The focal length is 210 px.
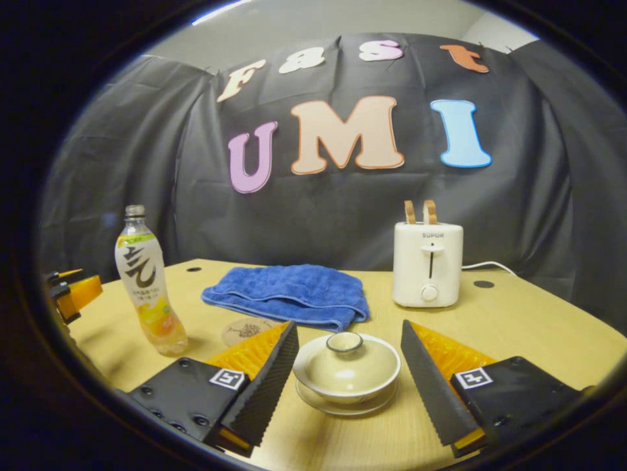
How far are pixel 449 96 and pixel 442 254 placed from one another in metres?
0.74

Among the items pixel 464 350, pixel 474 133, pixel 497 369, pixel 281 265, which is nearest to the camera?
pixel 497 369

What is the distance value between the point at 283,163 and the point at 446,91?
2.472 ft

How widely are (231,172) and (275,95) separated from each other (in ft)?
1.54

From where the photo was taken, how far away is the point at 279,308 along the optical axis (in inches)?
14.09

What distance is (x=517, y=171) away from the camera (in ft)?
1.43

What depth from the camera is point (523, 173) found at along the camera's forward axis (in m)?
0.43

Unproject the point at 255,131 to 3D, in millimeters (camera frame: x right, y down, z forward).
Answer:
(-289, -536, 830)

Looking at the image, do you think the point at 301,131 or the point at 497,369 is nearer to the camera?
the point at 497,369

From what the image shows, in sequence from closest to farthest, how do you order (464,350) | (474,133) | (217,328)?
(464,350) → (217,328) → (474,133)

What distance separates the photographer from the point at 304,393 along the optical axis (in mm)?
146

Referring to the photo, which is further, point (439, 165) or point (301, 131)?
point (301, 131)

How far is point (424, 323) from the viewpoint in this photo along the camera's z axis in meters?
0.30

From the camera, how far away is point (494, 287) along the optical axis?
1.247 feet

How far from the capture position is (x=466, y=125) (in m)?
0.51

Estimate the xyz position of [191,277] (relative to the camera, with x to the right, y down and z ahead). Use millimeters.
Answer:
(-429, 154, 623)

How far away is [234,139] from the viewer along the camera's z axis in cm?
88.5

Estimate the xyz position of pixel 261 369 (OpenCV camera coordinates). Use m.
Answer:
(-0.029, 0.072, 0.080)

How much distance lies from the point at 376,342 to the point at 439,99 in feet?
2.96

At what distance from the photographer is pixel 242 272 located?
21.50 inches

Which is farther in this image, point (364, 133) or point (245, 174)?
point (245, 174)

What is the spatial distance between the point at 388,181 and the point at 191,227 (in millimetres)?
903

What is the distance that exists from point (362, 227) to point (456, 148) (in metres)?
0.48
